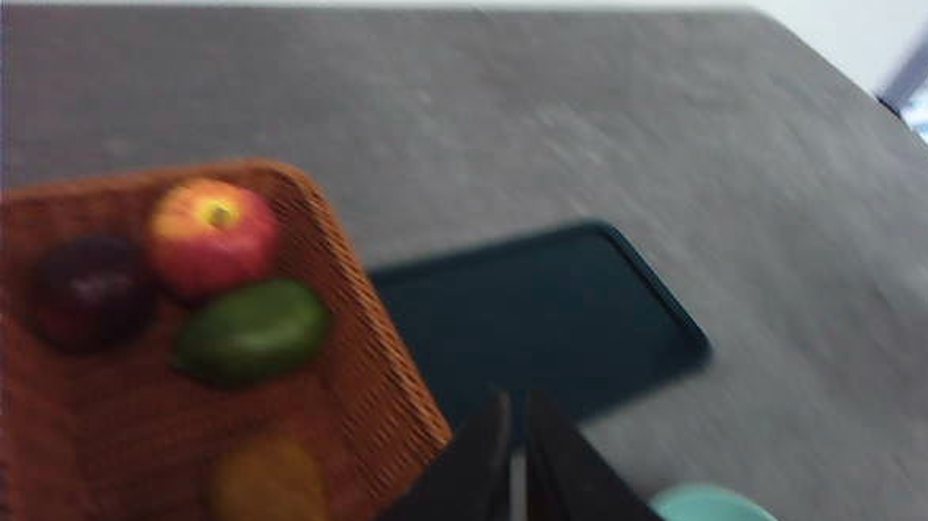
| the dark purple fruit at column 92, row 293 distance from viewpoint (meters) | 0.37 |
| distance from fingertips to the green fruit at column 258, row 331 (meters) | 0.31 |
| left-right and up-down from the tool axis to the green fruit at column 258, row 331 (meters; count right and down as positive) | -0.14, 0.11 |
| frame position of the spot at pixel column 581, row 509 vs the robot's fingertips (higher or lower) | lower |
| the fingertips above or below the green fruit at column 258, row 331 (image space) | below |
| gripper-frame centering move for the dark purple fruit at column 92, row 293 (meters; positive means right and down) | -0.22, 0.09 |
